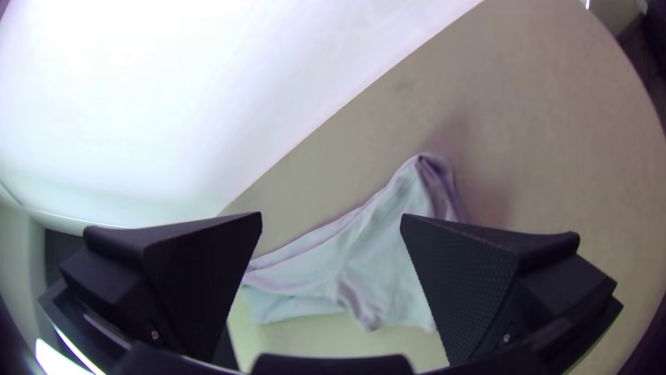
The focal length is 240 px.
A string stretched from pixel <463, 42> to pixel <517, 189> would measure one hundred ninety-six millimetres.
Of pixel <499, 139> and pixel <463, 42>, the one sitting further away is pixel <463, 42>.
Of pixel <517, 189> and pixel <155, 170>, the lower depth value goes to pixel <517, 189>.
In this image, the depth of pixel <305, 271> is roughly three hundred ninety-nine millimetres.
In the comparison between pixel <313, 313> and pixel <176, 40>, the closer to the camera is pixel <176, 40>.
